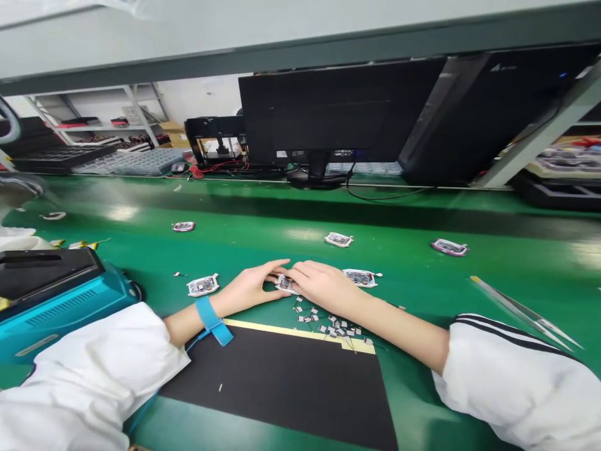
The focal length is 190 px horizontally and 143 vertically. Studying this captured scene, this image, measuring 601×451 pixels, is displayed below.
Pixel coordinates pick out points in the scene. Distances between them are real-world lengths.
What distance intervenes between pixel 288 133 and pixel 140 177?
2.099 feet

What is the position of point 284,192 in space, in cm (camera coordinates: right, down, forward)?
(-6.0, -15.5, 70.8)

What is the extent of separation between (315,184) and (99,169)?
924mm

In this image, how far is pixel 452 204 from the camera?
27.19 inches

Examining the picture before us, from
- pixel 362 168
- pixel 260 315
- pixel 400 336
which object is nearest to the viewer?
pixel 400 336

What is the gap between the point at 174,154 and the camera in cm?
80.8

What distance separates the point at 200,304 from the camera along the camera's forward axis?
23.9cm

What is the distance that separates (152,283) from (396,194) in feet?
2.262

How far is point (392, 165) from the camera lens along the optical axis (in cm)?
75.5

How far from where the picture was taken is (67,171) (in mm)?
677

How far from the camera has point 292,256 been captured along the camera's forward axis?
1.272 feet

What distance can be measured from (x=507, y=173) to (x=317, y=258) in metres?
0.616

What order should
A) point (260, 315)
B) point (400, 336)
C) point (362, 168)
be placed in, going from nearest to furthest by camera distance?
point (400, 336)
point (260, 315)
point (362, 168)

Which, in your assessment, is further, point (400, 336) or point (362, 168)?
point (362, 168)

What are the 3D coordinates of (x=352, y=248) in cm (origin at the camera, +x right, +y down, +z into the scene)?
(10.2, 6.3, 42.5)

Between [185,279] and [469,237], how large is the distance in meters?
0.602

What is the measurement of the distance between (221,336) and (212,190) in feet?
2.608

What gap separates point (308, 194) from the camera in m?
0.689

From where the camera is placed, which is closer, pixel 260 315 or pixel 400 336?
pixel 400 336

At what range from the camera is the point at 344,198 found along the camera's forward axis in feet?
2.213

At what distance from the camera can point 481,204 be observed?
0.695 meters

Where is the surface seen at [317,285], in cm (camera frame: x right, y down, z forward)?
(2.0, 10.3, 26.0)
